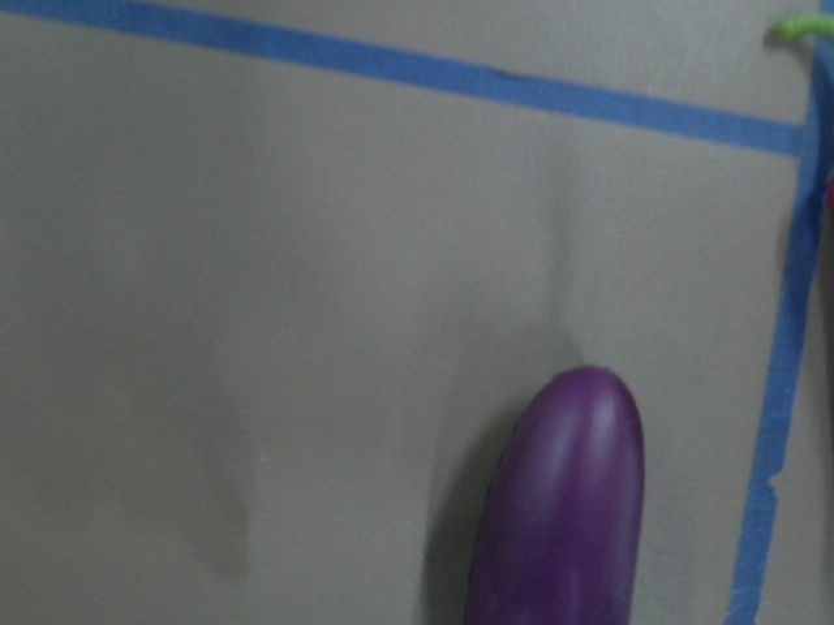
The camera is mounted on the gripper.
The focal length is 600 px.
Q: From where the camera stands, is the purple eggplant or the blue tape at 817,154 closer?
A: purple eggplant
